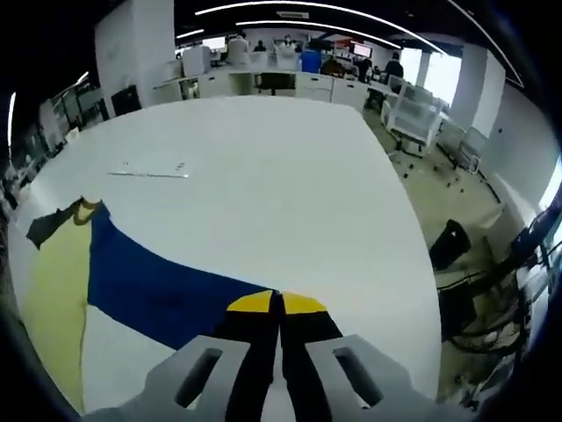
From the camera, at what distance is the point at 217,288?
7.62 inches

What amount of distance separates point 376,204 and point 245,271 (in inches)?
9.36

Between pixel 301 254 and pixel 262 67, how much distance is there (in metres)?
2.17

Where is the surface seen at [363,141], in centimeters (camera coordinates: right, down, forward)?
(23.4, -19.0, 44.5)

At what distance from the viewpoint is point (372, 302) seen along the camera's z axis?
7.19 inches

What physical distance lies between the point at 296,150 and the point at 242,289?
304mm

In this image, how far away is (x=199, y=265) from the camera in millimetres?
212

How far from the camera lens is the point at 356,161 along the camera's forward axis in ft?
1.23

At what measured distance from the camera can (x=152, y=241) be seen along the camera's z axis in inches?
9.04

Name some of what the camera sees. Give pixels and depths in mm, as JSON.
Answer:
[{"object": "blue sleeve", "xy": [167, 285], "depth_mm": 187}, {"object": "thin paper strip", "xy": [149, 171], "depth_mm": 341}]

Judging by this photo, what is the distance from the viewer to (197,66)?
1576mm

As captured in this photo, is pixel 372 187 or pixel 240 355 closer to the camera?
pixel 240 355

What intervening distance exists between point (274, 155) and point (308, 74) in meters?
1.79

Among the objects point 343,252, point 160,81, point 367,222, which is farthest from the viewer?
point 160,81

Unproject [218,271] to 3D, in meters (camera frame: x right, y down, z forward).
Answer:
(-0.072, 0.072, 0.209)

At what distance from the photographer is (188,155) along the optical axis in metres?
0.38

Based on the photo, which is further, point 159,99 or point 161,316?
point 159,99

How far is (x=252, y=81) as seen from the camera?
2338 millimetres
